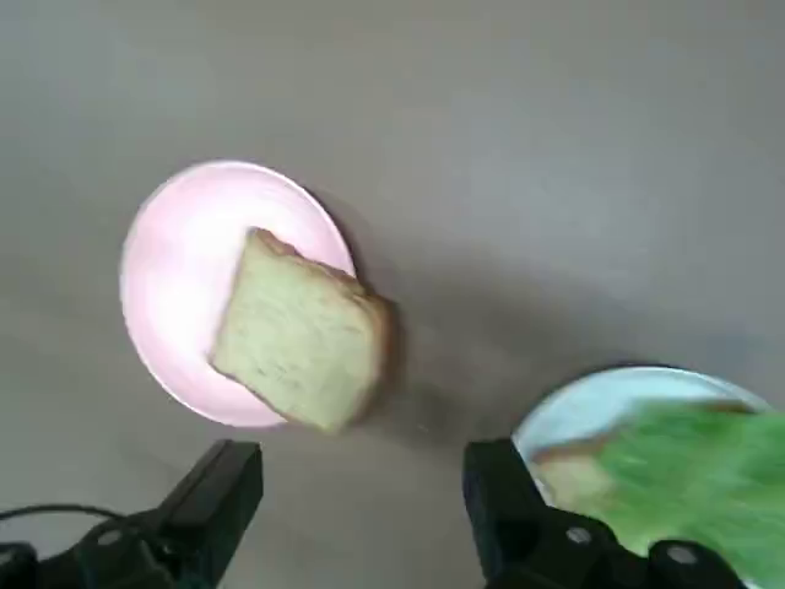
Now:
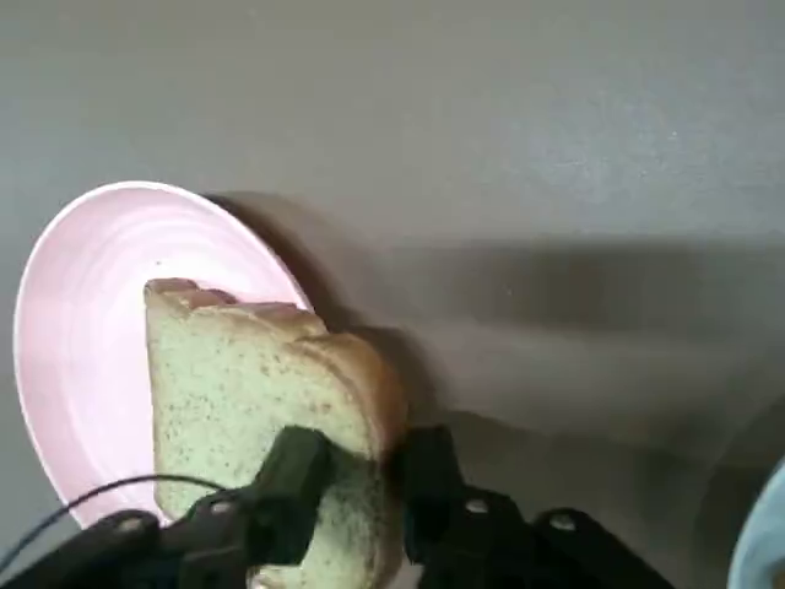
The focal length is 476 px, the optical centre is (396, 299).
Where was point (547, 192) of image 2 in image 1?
[485, 259]
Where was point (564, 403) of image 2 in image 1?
[460, 361]
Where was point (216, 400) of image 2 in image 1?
[279, 310]
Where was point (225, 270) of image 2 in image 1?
[296, 235]
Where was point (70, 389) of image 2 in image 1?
[149, 271]
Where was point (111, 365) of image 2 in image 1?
[185, 264]
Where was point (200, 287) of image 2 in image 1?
[275, 239]
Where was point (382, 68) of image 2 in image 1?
[426, 164]
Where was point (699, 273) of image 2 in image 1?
[537, 319]
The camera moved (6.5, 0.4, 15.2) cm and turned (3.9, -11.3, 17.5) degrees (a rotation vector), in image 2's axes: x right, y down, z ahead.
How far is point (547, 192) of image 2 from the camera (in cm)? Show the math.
In image 1: (485, 259)
Lens distortion: small
With the camera's turn undone = (485, 259) rotated by (-3.9, 11.3, -17.5) degrees = (573, 249)
Shift in y = 249 - 192 = 57 px
Pixels from centre = 249 - 299 = -50 px
Depth = (focal length * move down - pixels from centre * move ahead) / shift = (476 * 0.4 - (-50) * 15.2) / 57 = (190.4 - (-760)) / 57 = 950.4 / 57 = 16.7 cm
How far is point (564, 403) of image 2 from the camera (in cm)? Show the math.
In image 1: (460, 361)
Lens distortion: small
With the camera's turn undone = (460, 361) rotated by (-3.9, 11.3, -17.5) degrees = (581, 360)
Shift in y = 360 - 403 = -43 px
Pixels from centre = 360 - 299 = 61 px
Depth = (focal length * move down - pixels from centre * move ahead) / shift = (476 * 0.4 - 61 * 15.2) / (-43) = (190.4 - 927.2) / (-43) = -736.8 / (-43) = 17.1 cm
